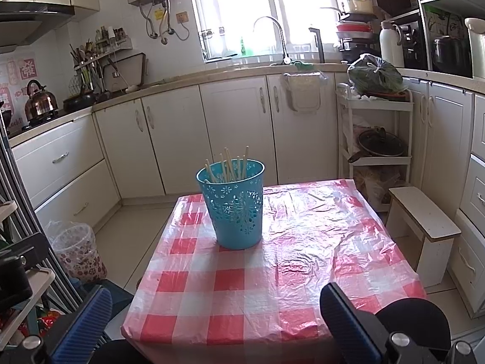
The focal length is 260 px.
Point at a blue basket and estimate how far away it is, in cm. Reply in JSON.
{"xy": [233, 204], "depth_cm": 47.4}
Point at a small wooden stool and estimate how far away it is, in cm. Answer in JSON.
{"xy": [412, 210], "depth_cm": 77.9}
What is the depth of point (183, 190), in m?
1.67
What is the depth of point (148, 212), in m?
1.69
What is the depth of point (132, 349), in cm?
42.2
